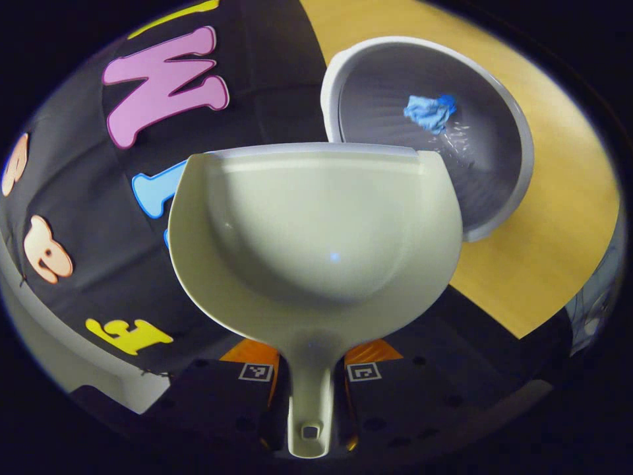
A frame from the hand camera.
- What's the straight distance from the dustpan at <316, 231> over to the spot at <382, 252>? (Unit: inches)
- 2.3 in
- depth from camera for the dustpan at <316, 231>
(Unit: inches)
- 6.5 in
- What's the range from the camera to the spot at <194, 214>? (Unit: inches)
- 5.9 in
- What's the length of the vector from the spot at <194, 214> to the spot at <287, 243>? (Unit: inches)
- 3.2 in
- For this image, determine the depth of the spot at <272, 388>. (Unit: inches)
- 2.6 in
- At what distance from the camera does the spot at <404, 377> appear? (Unit: inches)
- 2.7 in
- What depth does the camera see the spot at <287, 243> at? (Unit: inches)
- 6.5 in
- How far into the scene is the spot at <382, 252>, counting from the camera? (Unit: inches)
- 6.5 in
